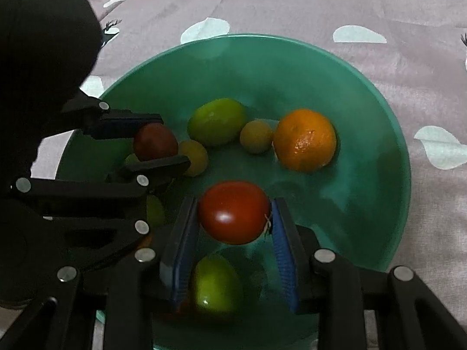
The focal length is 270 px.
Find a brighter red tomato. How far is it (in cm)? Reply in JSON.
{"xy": [234, 210], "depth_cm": 10.6}
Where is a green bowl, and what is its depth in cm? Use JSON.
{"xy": [355, 202], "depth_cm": 15.9}
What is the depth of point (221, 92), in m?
0.221
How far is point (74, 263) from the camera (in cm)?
7.7
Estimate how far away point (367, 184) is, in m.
0.148
